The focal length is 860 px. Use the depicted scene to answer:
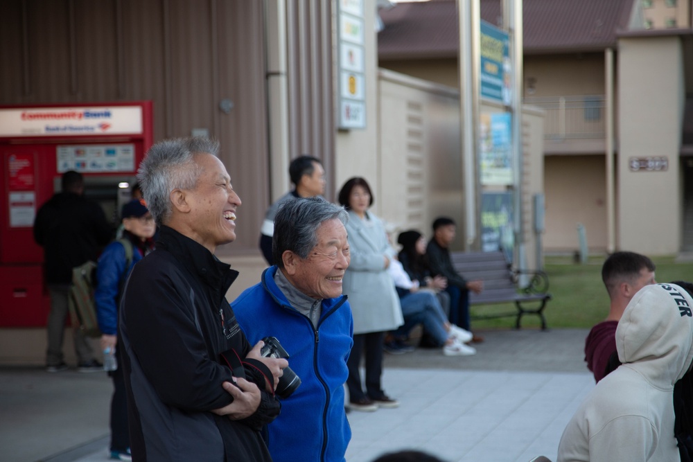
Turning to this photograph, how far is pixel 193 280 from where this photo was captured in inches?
89.9

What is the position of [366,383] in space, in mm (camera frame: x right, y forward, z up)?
(154, 6691, -1188)

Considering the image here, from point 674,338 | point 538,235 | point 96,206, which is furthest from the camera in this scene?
point 538,235

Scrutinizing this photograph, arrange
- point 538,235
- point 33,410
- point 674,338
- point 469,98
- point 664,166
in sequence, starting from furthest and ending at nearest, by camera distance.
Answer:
point 664,166, point 538,235, point 469,98, point 33,410, point 674,338

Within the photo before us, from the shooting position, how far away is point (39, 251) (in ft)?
27.2

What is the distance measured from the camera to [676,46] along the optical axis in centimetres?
2550

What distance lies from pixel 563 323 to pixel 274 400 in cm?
969

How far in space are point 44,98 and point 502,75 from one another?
761 cm

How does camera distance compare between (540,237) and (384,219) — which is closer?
(384,219)

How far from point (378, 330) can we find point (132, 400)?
4.35m

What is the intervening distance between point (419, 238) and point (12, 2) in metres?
4.81

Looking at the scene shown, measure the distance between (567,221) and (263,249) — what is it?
25025 mm

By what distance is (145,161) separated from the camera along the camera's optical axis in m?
2.40

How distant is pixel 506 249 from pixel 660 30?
1444cm

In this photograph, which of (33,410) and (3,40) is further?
(3,40)

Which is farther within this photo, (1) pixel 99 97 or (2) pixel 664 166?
(2) pixel 664 166

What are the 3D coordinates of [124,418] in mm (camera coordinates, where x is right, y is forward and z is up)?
(-1353, 5230, -1144)

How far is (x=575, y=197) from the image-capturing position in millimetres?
29562

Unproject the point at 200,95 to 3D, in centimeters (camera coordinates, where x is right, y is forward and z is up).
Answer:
(-136, 801, 126)

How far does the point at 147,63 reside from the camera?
8062mm

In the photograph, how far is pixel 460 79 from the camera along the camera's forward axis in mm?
12242

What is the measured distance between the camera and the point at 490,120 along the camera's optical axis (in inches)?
525

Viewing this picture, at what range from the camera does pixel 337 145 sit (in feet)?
29.6
